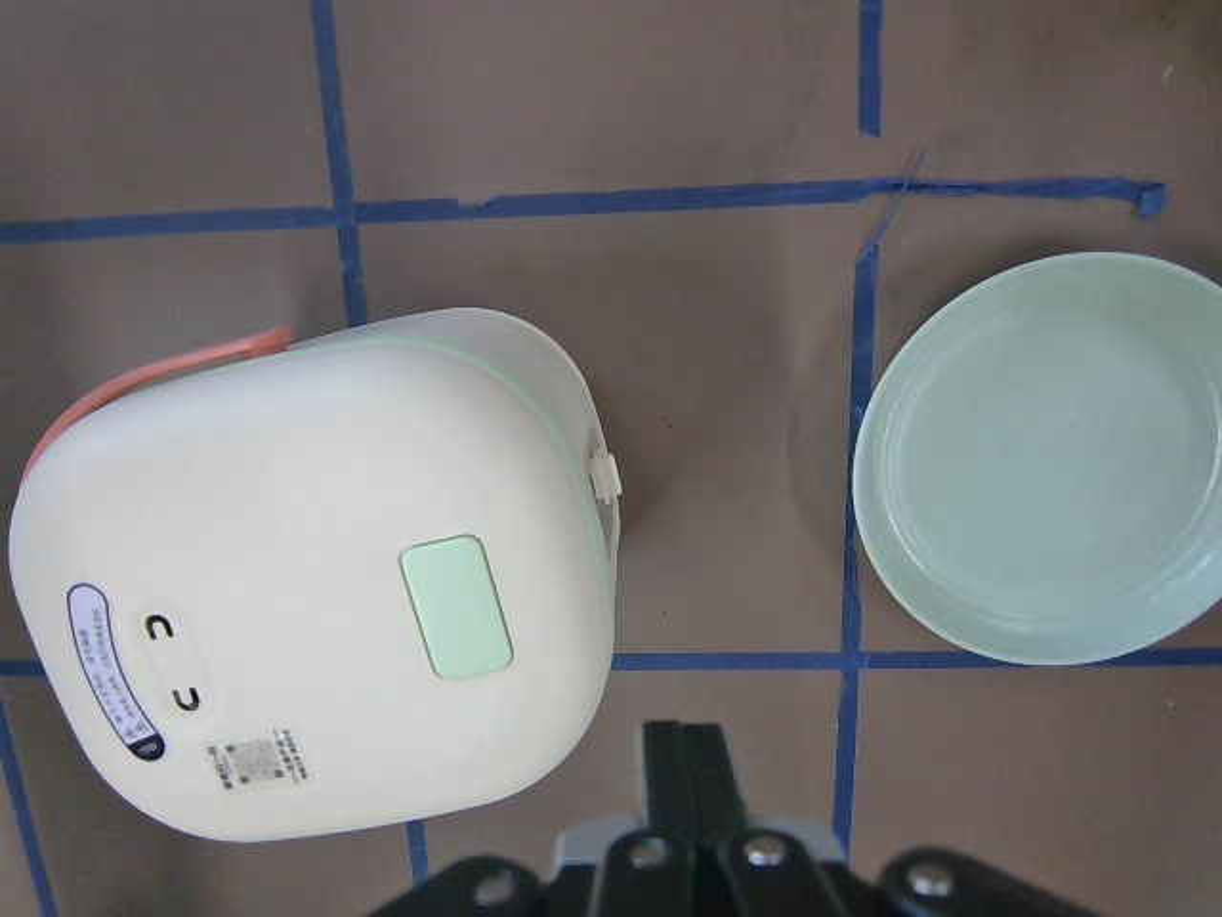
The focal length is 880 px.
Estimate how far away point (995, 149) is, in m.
0.395
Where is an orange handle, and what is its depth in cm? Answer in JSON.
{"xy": [270, 342], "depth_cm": 29.4}
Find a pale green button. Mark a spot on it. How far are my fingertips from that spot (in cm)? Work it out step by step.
Where the fingertips would meet: at (682, 784), depth ~ 16.0 cm
Pale green button: at (447, 574), depth ~ 26.3 cm
Forward = object depth - fingertip depth = 26.3 - 16.0 = 10.3 cm
Right of the fingertips ~ -6.3 cm
Down from the fingertips ~ -2.4 cm
Distance = sqrt(forward**2 + right**2 + down**2) = sqrt(10.3**2 + (-6.3)**2 + (-2.4)**2) = 12.3 cm
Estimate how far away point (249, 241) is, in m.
0.424
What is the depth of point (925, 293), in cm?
41.3
